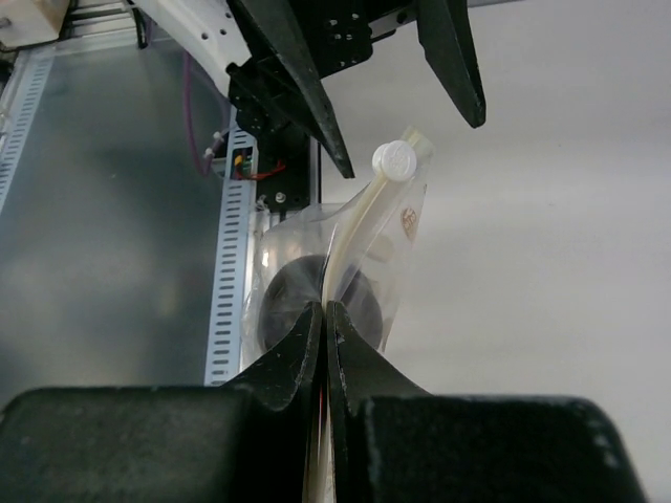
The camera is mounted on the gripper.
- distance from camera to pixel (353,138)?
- About 0.557 m.
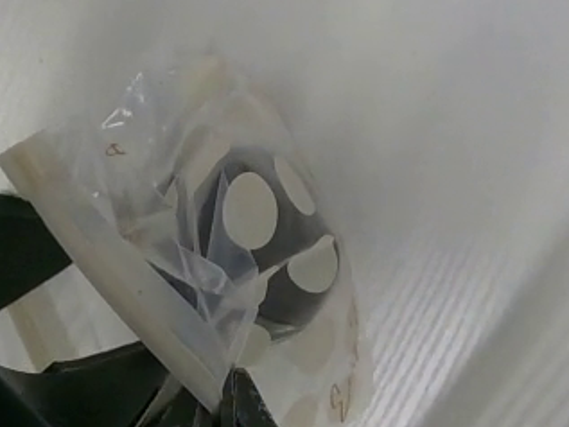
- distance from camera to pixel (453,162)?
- About 0.256 m.
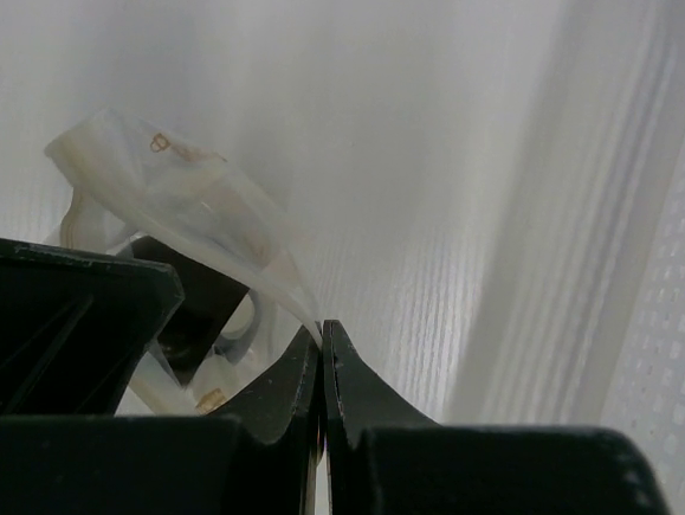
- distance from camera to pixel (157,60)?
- About 0.216 m.
